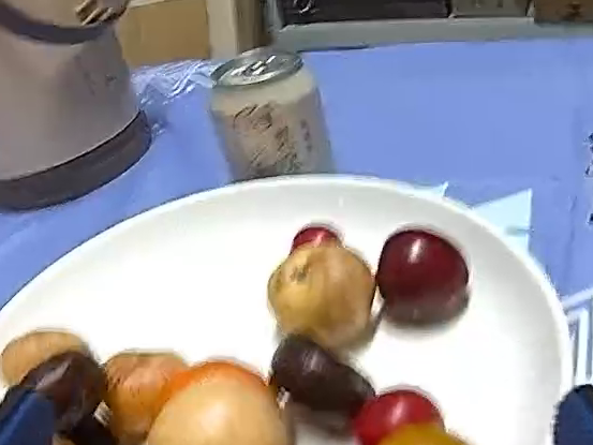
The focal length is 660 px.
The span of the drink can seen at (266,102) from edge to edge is 61 mm.
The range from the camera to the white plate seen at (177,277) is 344 mm.
